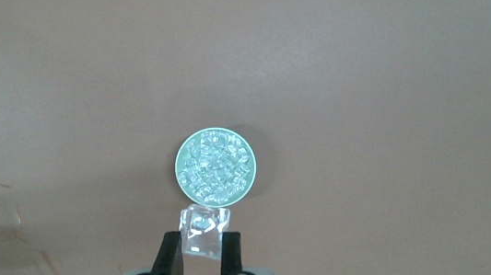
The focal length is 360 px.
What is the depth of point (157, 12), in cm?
62.9
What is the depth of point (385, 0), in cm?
62.1
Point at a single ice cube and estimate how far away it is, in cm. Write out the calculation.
Pixel: (203, 229)
Endpoints: (199, 256), (206, 207)
Apparent size = √((206 − 199)² + (256 − 207)²) = 49 px
Physical size ≈ 2.5 cm
Distance from the camera = focal length × physical size ÷ apparent size = 360 × 2.5 ÷ 49 = 18.4 cm
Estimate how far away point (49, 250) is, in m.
0.66
